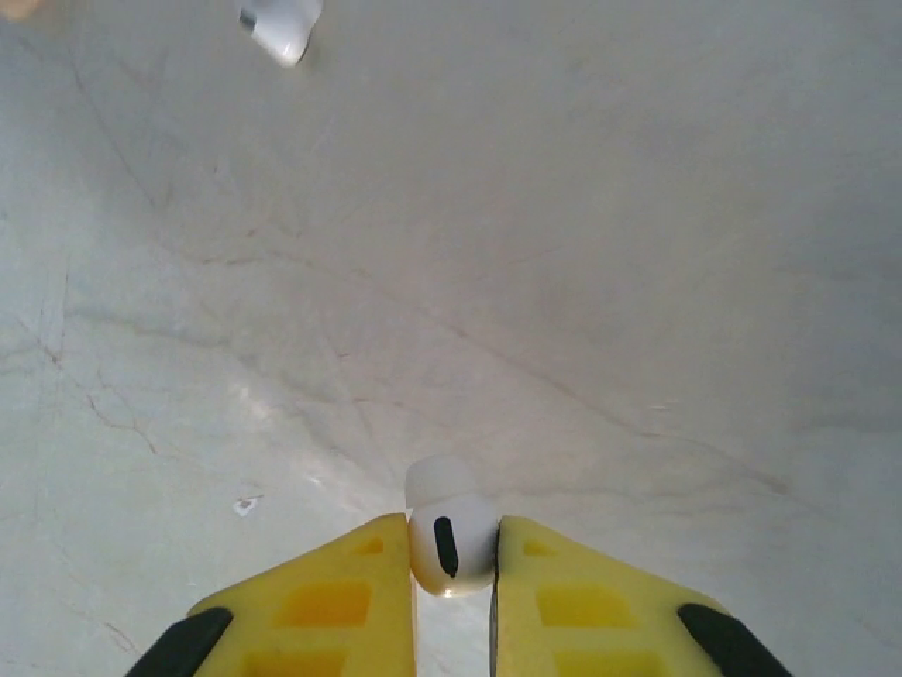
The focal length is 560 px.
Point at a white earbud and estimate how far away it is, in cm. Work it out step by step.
Position in the image: (453, 528)
Opposite edges: (409, 528), (498, 522)
Apparent size = sqrt((498 - 409)^2 + (528 - 522)^2) = 89 px
True size: about 1.4 cm
Depth = focal length * true size / apparent size = 560 * 1.4 / 89 = 8.8 cm
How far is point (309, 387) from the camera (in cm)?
17.6
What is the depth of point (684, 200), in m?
0.15
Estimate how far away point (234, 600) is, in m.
0.07
